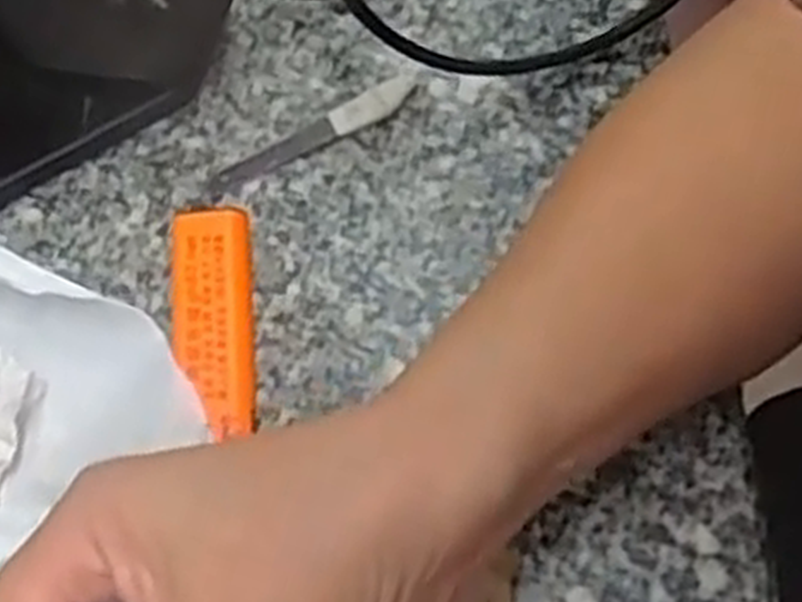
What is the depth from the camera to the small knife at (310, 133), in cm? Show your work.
Edges: (200, 193), (416, 85)
Real size parallel to the image plane: about 7.9 cm
Size in pixels = sqrt((416 - 200)^2 + (193 - 85)^2) = 241 px
Focal length: about 1230 px
Distance from the camera = focal length * real size / size in pixels = 1230 * 7.9 / 241 = 40.3 cm
